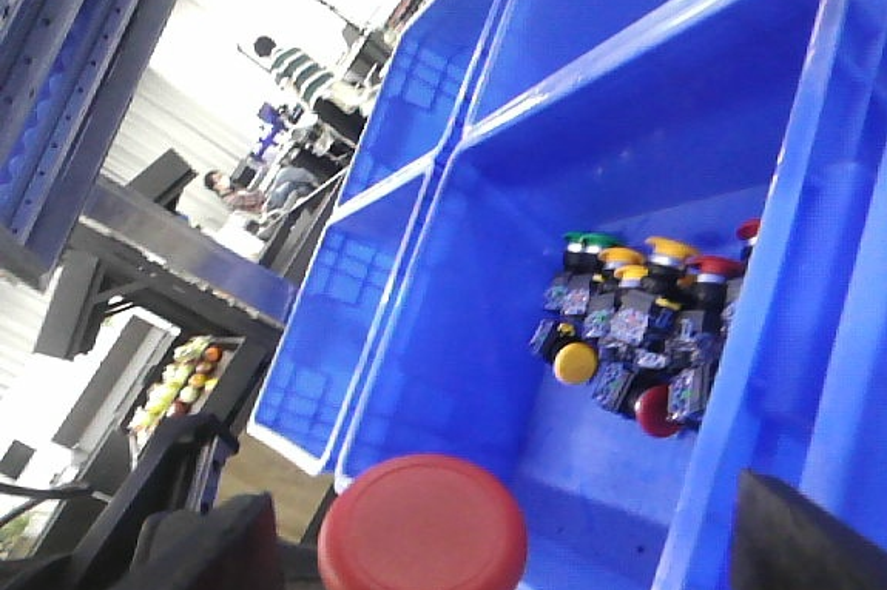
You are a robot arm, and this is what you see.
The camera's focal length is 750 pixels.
1. How much jaw opening does the yellow button at (574,367) require?
A) 34 cm
B) 3 cm
C) 7 cm
D) 16 cm
B
2. What's the z-distance of the blue crate at (735,127) from the camera?
A) 49 cm
B) 18 cm
C) 30 cm
A
3. Now determine: the red button at (423,543) or the yellow button at (574,367), which is farther from the camera?
A) the yellow button
B) the red button
A
